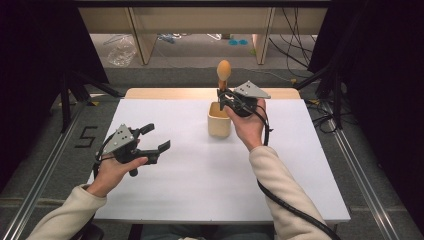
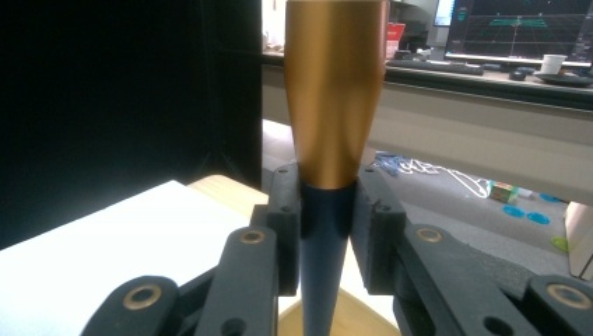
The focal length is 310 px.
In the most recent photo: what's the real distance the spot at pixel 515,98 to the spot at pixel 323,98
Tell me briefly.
I get 36.4 inches.

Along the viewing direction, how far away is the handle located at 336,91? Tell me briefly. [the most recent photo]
Roughly 2.7 inches from the viewpoint.

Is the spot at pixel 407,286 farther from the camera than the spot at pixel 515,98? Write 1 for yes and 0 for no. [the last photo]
0

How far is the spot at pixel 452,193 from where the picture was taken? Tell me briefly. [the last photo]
Roughly 73.1 inches from the viewpoint.

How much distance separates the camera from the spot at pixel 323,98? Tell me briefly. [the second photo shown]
Roughly 2.7 inches from the viewpoint.

